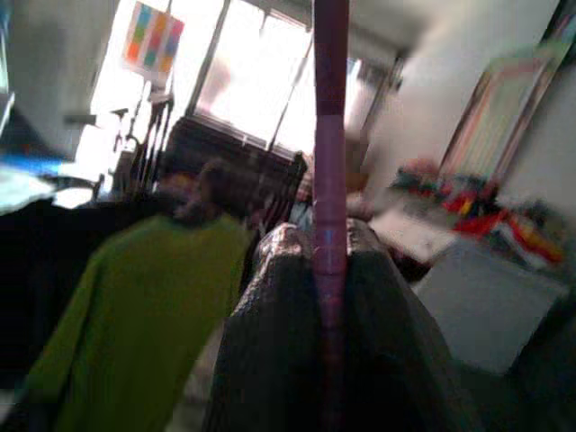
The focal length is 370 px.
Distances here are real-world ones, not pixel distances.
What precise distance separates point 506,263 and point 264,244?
928 mm

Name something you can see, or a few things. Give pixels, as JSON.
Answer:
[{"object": "pink hanger", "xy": [330, 118]}]

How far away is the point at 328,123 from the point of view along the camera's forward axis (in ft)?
0.249

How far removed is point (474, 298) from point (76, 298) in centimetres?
83.2

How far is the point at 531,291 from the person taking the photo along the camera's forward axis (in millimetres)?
871

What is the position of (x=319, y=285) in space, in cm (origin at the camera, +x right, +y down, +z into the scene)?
(0.6, 1.5, 7.0)

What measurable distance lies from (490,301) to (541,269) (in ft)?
0.477

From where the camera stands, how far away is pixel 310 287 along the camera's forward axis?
68mm

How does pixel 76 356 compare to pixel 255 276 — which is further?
pixel 76 356

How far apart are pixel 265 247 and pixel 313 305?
0.018 m

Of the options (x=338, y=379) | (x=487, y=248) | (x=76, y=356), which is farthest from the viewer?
(x=487, y=248)

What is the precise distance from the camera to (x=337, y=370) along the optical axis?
66 millimetres

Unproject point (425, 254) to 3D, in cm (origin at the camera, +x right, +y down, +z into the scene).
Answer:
(33.2, 10.4, 85.1)

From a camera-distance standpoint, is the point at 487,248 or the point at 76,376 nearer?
the point at 76,376

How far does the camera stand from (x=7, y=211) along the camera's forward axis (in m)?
0.487

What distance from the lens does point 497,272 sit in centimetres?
84.8

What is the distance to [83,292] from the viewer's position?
50.1cm

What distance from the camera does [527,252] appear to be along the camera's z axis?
2.780ft
